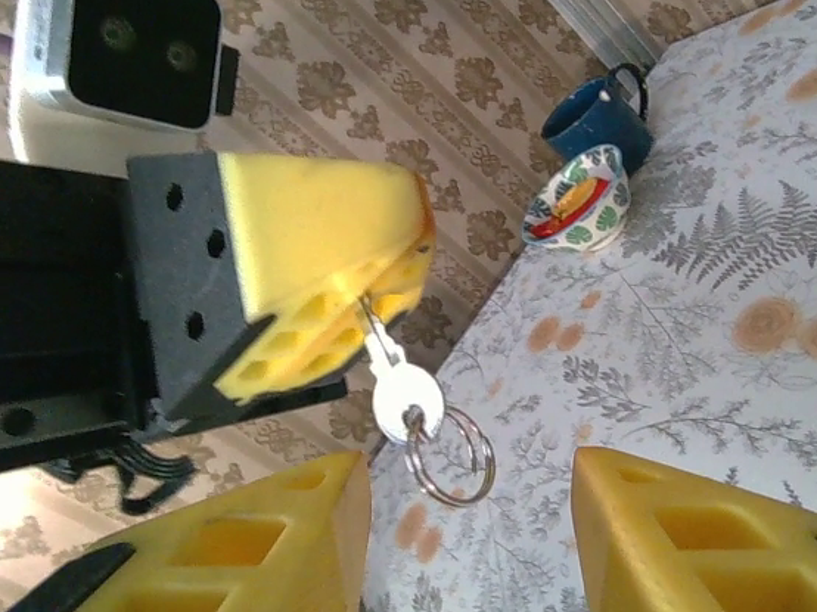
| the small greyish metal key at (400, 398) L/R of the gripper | left |
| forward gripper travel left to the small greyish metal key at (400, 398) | 1.0 inches |
